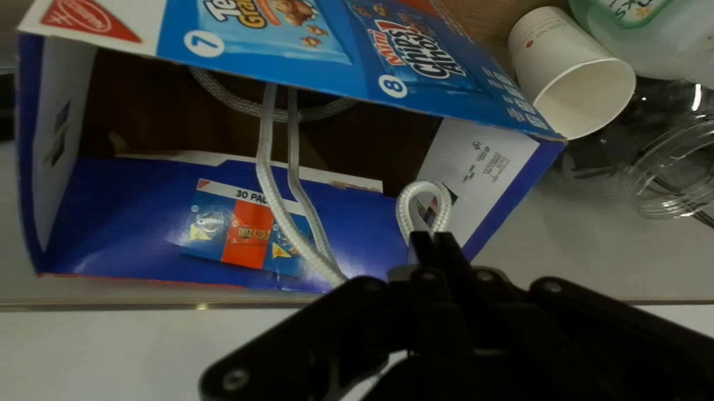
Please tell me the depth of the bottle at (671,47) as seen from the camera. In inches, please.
11.7 in from the camera.
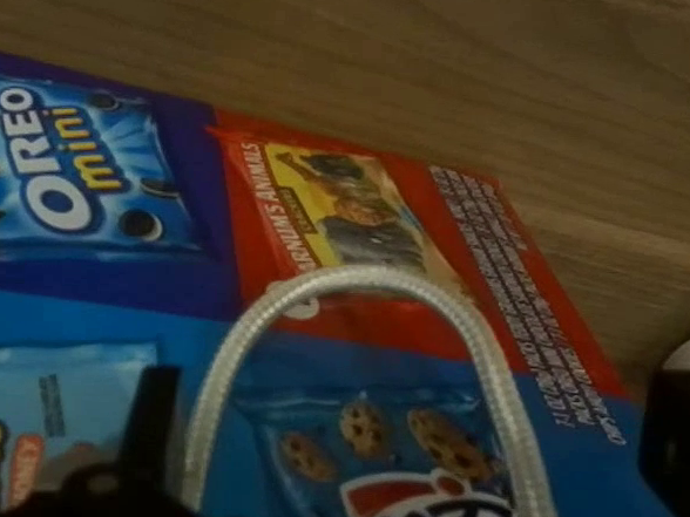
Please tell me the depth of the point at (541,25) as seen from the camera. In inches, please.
11.7 in from the camera.
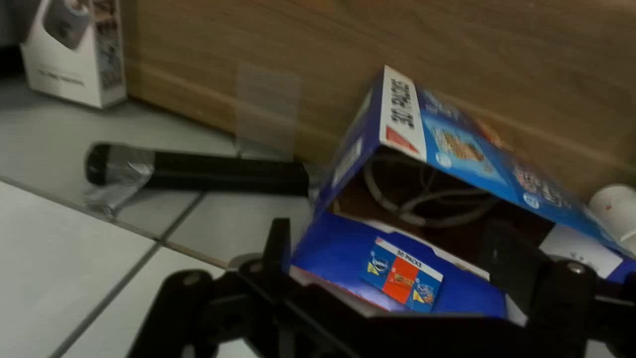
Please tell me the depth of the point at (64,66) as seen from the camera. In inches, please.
19.4 in from the camera.
